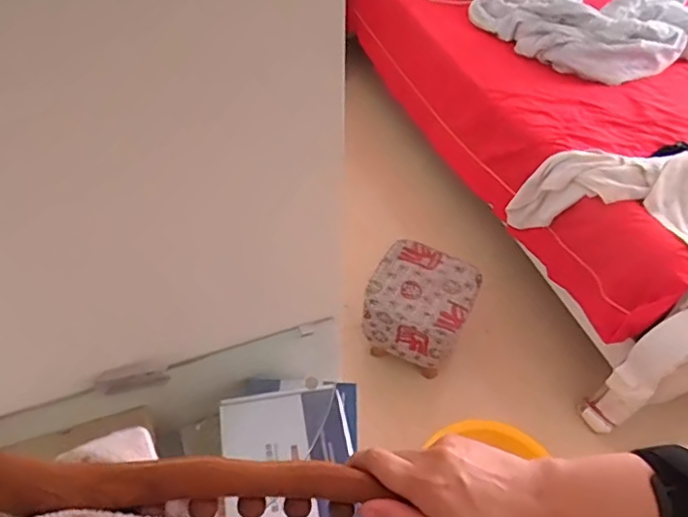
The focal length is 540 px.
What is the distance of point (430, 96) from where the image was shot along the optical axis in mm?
1994

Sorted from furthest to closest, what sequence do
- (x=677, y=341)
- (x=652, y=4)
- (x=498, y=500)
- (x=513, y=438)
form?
(x=652, y=4), (x=513, y=438), (x=677, y=341), (x=498, y=500)

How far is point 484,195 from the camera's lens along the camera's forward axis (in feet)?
5.90

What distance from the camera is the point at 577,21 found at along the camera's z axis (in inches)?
68.86

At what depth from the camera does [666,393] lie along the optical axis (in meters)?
1.49

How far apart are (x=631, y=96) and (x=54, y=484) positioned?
6.233ft

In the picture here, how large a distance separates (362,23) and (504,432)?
174.3 centimetres

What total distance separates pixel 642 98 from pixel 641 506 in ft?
5.59

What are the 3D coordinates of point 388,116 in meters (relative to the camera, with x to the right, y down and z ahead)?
(0.170, -0.546, 2.090)

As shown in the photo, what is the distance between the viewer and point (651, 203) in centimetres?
133.0

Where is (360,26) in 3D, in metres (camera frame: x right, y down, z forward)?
(0.069, -0.997, 2.344)

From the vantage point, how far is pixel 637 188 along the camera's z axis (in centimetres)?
134.5

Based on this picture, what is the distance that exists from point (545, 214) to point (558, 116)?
33.1 centimetres

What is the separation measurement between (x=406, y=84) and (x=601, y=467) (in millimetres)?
1920

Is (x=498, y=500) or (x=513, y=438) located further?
(x=513, y=438)

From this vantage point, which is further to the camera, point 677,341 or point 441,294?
point 441,294

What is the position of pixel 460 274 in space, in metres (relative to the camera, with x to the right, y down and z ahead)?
(0.318, 0.044, 1.490)

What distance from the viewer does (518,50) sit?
182.8 centimetres

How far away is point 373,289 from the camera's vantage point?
145.7 centimetres

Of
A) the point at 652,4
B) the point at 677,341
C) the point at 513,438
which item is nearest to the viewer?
the point at 677,341

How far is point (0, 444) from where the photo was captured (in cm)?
73.6

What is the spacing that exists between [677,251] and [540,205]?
35.6cm

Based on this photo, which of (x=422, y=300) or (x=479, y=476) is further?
(x=422, y=300)
